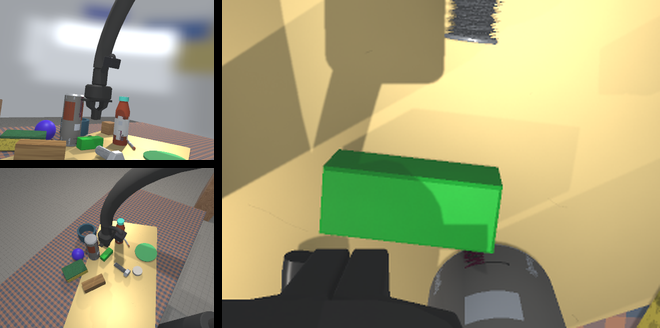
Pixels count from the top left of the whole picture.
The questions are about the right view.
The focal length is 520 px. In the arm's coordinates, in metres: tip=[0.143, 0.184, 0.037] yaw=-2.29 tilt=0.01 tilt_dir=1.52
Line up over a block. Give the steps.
Block: pixel (411, 201)
Going straight down, the gripper lands at: (378, 214)
Error right in the picture: about 0.012 m
Error up in the picture: about 0.005 m
Picture right, in the arm's axes = (cos(yaw), sin(yaw)) = (cos(-2.29), sin(-2.29)) = (-0.659, -0.752)
Picture up, in the arm's axes = (-sin(yaw), cos(yaw)) = (0.752, -0.659)
Move = error right * picture right + error up * picture up = 0.012 * (-0.659, -0.752) + 0.005 * (0.752, -0.659) = (-0.004, -0.012) m
Goal = tip + move = (0.143, 0.184) + (-0.004, -0.012) = (0.139, 0.172) m
Distance to move = sqrt((-0.004)^2 + (-0.012)^2) = 0.013 m
Already lined up (within 0.02 m)? 0.013 < 0.02, so yes
